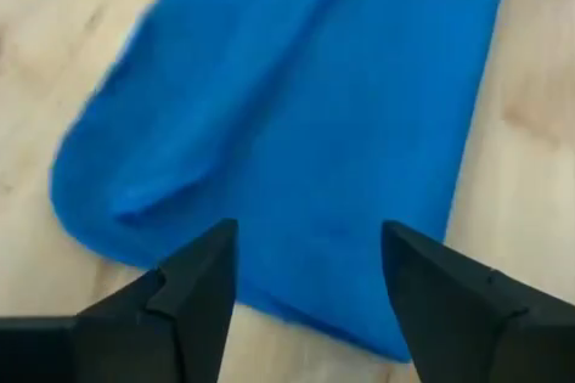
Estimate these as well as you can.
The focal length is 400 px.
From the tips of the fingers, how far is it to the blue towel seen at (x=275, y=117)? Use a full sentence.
The gap between the jaw tips and the blue towel seen at (x=275, y=117) is about 6.4 cm.
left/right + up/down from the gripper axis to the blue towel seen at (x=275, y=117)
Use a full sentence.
Aligning the claw with the blue towel seen at (x=275, y=117) in the gripper frame takes 1.0 cm to the left and 2.0 cm up.
